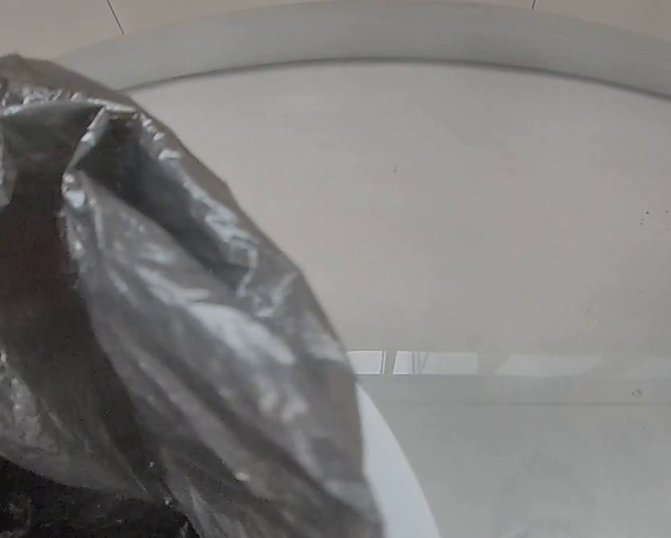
Prompt: please estimate depth for pixel (502, 293)
Answer in inches.
Response: 14.3

Prompt: I'm trying to tell which is farther from the camera, pixel (241, 47) or pixel (553, 311).
Response: pixel (241, 47)

Prompt: Let me check the distance from pixel (537, 271) to pixel (398, 213). Answer in inches.
Response: 5.6

